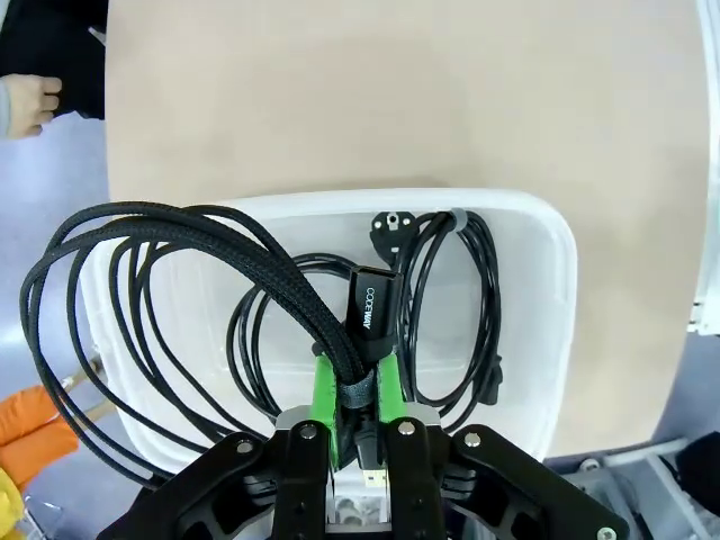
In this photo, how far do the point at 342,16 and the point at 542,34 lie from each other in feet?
0.552

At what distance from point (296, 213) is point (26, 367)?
2.265 m

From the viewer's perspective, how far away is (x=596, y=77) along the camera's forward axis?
280 millimetres

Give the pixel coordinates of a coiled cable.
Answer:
[170,239]

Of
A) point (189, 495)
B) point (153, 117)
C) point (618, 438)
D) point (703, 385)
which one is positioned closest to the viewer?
point (189, 495)

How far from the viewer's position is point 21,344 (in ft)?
5.153

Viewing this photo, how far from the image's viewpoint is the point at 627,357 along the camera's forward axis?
0.352 meters

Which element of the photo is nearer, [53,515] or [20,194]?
[20,194]

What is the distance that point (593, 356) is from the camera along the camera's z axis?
1.163 feet

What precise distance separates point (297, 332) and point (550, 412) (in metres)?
0.224

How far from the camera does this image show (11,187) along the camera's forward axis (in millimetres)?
1321

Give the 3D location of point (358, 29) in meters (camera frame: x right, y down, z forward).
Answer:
(0.000, -0.202, 0.290)

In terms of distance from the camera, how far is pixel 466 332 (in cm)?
35.4

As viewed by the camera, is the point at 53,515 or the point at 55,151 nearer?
the point at 55,151

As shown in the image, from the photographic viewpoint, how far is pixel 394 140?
0.315m

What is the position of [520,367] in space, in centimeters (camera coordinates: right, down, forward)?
(15.5, 8.5, 36.3)

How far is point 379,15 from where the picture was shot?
285 millimetres

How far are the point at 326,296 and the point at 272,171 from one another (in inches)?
4.59
